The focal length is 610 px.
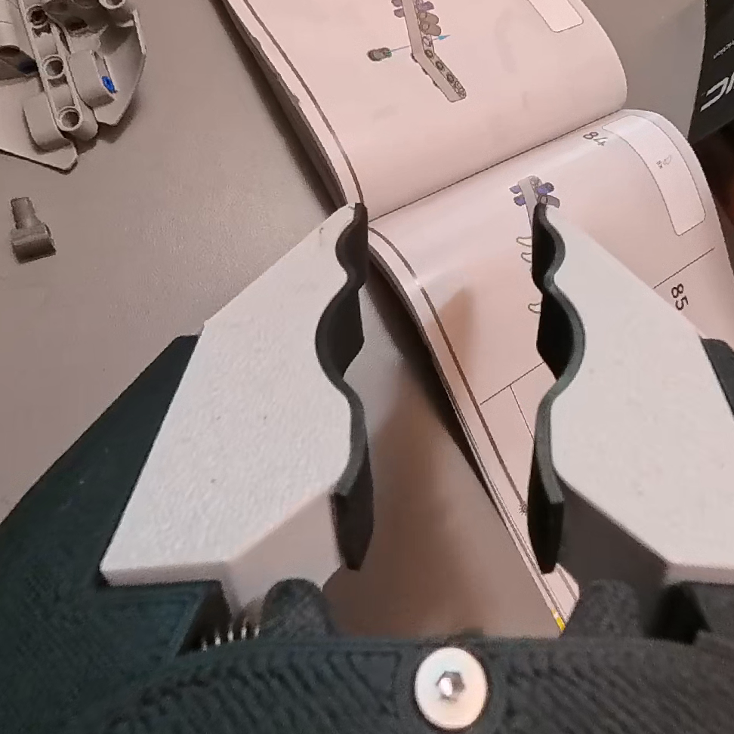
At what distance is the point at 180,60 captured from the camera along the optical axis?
189 mm

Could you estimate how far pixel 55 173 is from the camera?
179mm

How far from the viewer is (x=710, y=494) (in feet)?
0.222

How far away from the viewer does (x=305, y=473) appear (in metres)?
0.076

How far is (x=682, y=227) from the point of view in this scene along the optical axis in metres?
0.203

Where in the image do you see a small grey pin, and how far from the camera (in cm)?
[30,229], 17.1 cm

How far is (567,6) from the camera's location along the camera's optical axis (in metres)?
0.207

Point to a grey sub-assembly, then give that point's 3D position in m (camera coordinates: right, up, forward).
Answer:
(16, 26), at (-0.094, 0.094, 0.168)

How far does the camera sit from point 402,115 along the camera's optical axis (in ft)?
0.608

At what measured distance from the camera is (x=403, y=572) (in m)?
0.189

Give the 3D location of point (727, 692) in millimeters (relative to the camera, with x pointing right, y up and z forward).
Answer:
(30, -26, 51)
